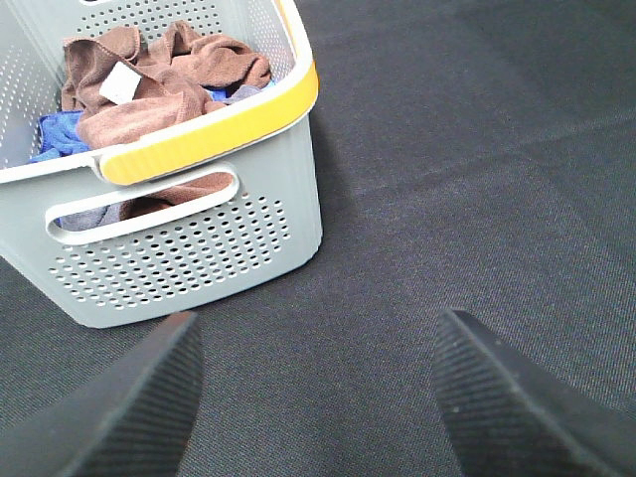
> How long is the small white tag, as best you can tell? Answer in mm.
35
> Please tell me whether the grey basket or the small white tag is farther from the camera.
small white tag
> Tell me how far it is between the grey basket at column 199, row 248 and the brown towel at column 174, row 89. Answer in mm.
198
